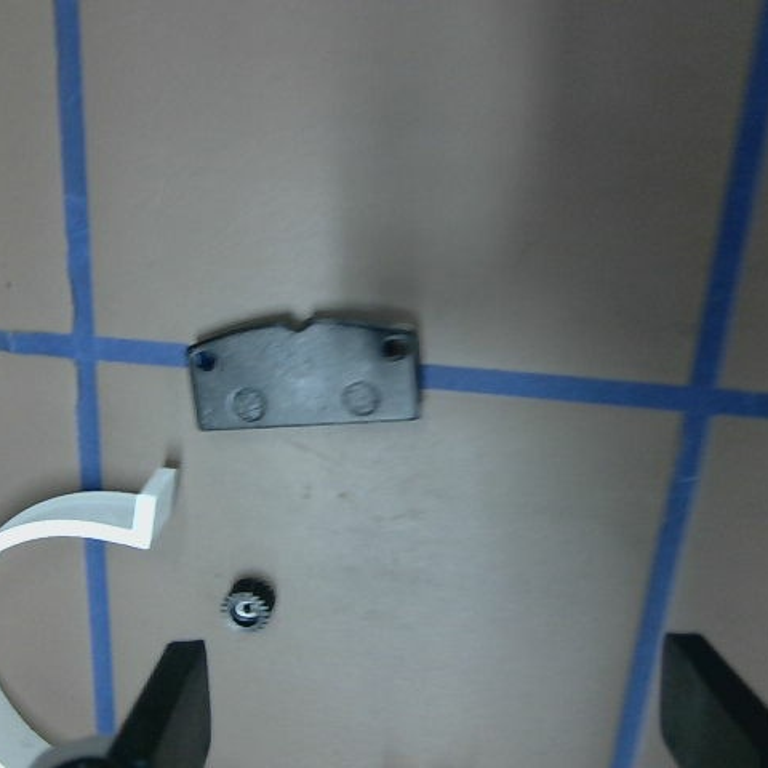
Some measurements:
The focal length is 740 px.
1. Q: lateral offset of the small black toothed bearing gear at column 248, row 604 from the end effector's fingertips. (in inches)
Should be 2.6 inches left.
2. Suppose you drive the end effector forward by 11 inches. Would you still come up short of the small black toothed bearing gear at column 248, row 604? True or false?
false
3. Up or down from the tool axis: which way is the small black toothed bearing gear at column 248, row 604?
Move the gripper down.
